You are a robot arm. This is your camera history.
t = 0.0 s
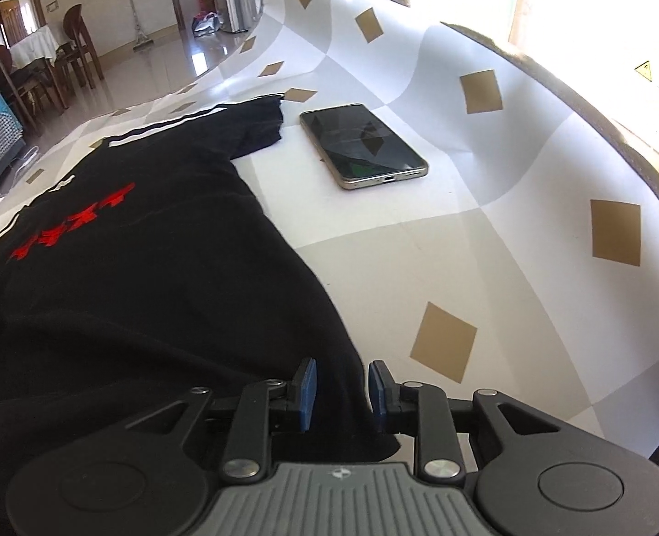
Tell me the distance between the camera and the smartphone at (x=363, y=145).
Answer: 0.305m
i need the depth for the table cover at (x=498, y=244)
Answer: 0.231m
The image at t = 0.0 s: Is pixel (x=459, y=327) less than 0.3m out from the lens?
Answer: yes
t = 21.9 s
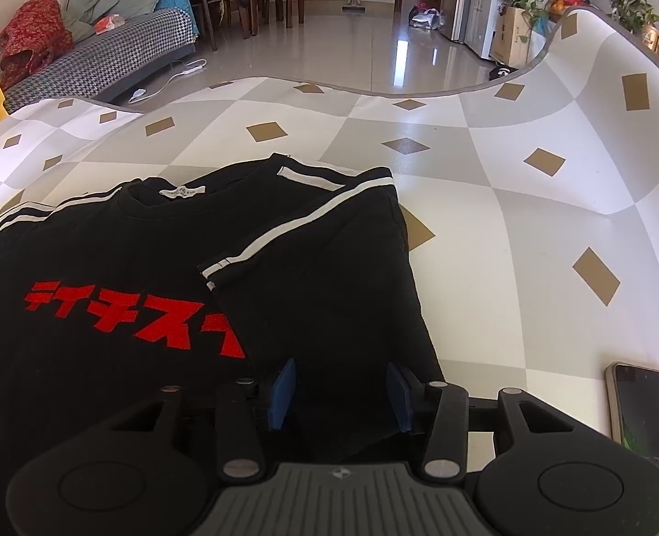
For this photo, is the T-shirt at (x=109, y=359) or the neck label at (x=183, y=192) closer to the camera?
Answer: the T-shirt
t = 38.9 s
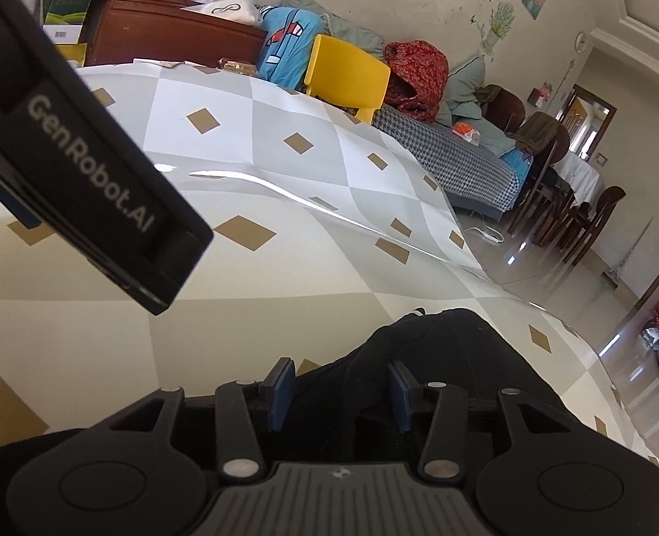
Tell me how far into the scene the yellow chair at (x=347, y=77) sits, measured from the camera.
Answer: 0.843m
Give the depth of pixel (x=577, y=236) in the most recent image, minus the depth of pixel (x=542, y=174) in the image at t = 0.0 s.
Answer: 2.252m
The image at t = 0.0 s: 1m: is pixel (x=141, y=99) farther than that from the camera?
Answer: yes
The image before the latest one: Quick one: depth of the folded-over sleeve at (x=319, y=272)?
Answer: 0.206m
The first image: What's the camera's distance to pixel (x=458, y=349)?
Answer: 0.183m
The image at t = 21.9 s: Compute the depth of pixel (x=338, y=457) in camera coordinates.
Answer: 0.121m
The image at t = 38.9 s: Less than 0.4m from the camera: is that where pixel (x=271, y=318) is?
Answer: yes
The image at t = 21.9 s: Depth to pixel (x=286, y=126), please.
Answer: 0.425m
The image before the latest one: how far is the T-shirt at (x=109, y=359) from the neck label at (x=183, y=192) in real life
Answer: 0.154m
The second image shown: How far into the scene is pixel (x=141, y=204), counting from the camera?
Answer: 0.247m
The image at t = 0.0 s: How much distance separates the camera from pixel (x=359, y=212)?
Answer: 0.258m
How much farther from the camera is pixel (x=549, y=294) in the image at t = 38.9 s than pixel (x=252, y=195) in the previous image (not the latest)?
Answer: 1.354m
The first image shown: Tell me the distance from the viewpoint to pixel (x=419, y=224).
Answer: 0.246m
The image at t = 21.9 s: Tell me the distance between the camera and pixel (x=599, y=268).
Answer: 0.218m
